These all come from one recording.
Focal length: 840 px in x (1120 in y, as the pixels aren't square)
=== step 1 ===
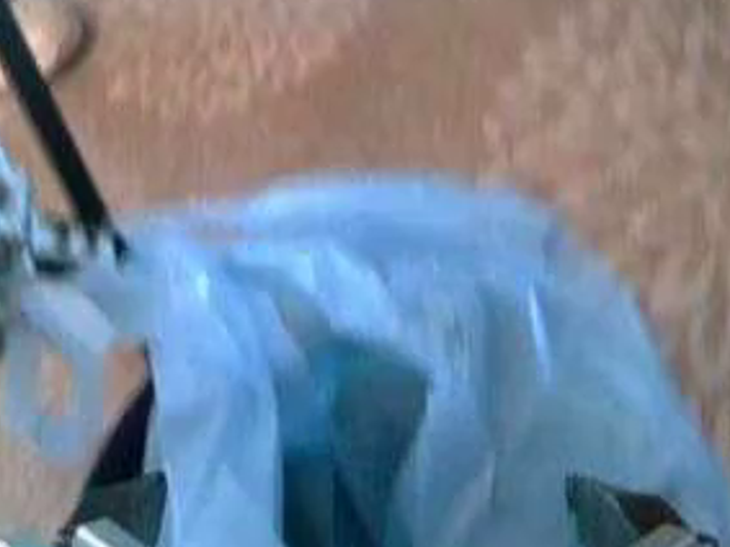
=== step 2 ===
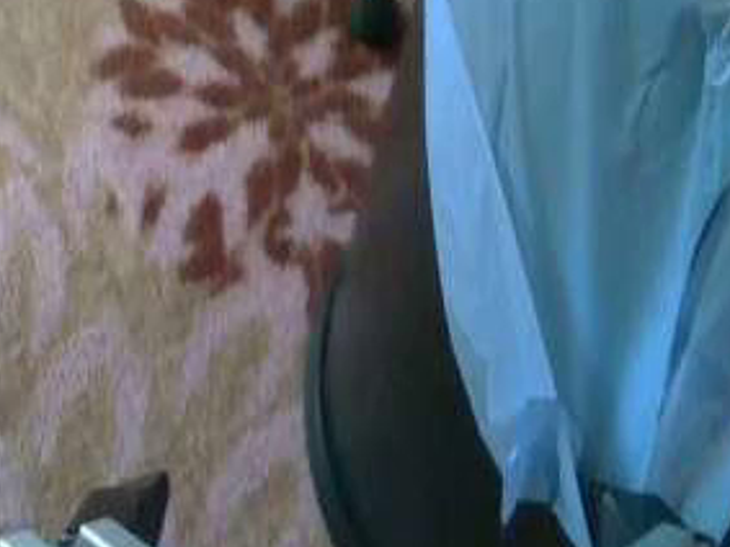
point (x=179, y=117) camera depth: 45 centimetres
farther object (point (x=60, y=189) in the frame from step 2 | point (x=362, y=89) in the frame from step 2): Point (x=362, y=89) in the frame from step 2
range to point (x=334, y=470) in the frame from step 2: 36 centimetres
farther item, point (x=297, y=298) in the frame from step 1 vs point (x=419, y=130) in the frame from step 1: Point (x=419, y=130) in the frame from step 1
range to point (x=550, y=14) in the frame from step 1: 83 centimetres
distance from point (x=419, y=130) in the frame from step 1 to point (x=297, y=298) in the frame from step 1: 52 centimetres
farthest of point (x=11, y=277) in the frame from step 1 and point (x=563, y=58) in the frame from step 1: Point (x=563, y=58) in the frame from step 1
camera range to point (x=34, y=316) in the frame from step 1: 27 centimetres
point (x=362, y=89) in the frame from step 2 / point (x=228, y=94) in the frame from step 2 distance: 8 centimetres
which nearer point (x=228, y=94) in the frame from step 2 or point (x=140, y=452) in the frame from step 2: Point (x=140, y=452) in the frame from step 2
